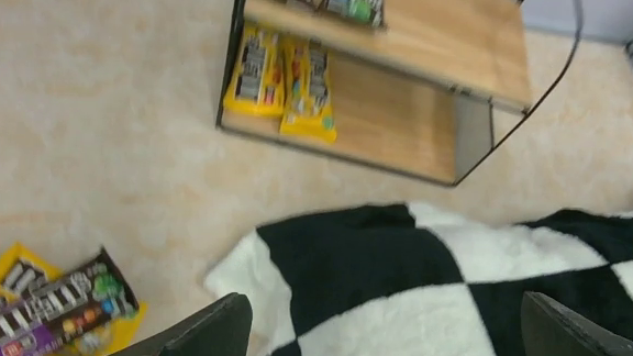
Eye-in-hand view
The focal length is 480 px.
- Should someone who says the purple packet located at (87,298) appears left of the gripper in the wrist camera view be corrected?
= no
- To move the purple packet located at (87,298) away from the middle of the image, do I slide it left or right?
= left
